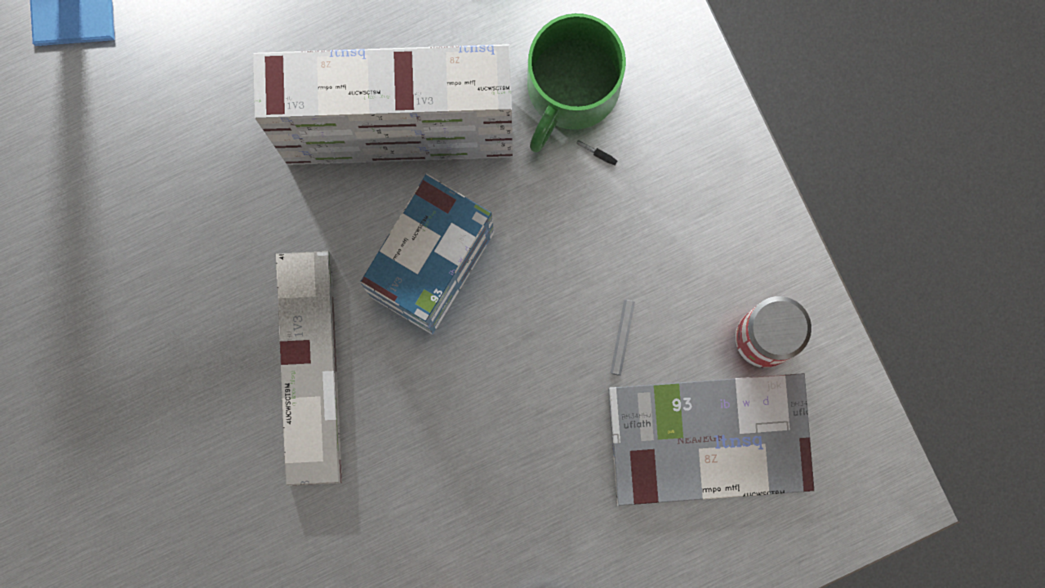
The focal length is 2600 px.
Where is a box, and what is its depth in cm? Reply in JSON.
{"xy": [309, 368], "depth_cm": 225.1}
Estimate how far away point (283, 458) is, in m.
2.284
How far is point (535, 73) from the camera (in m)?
2.307
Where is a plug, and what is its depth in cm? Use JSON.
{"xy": [598, 153], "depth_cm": 229.8}
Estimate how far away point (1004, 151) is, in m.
3.025
